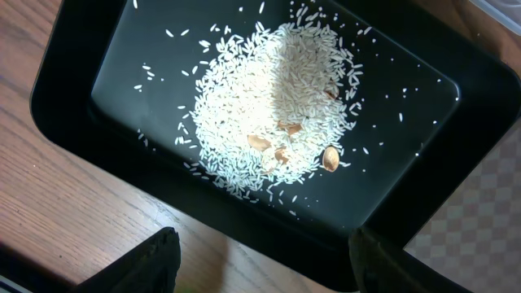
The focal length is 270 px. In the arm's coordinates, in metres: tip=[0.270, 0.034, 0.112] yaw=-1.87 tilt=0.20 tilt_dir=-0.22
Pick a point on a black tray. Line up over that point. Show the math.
Black tray: pixel (389, 196)
Where the gripper would land: (263, 153)
Offset right in the picture ≈ 0.103 m
Offset up in the picture ≈ -0.036 m
Picture right, in the arm's axes = (cos(yaw), sin(yaw)) = (cos(-1.87), sin(-1.87)) = (-0.295, -0.956)
Picture up, in the arm's axes = (-sin(yaw), cos(yaw)) = (0.956, -0.295)
Move = offset right × picture right + offset up × picture up = 0.103 × (-0.295, -0.956) + (-0.036) × (0.956, -0.295) = (-0.065, -0.088) m
New position = tip + move = (0.270, 0.034) + (-0.065, -0.088) = (0.205, -0.054) m
Length of the move = √((-0.065)² + (-0.088)²) = 0.109 m
Already lined up (within 0.02 m)? 0.109 ≥ 0.02, so no
